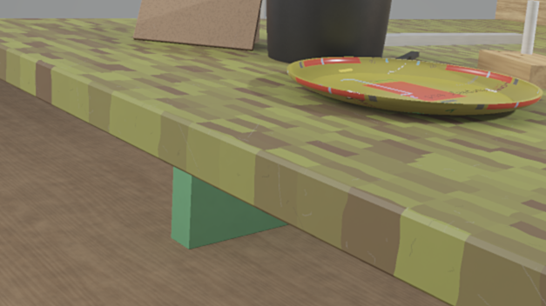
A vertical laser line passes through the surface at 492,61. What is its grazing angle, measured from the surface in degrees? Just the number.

0

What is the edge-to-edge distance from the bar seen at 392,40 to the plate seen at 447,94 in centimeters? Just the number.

20

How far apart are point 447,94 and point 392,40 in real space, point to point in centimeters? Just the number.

31

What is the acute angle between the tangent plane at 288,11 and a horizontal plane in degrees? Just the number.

86

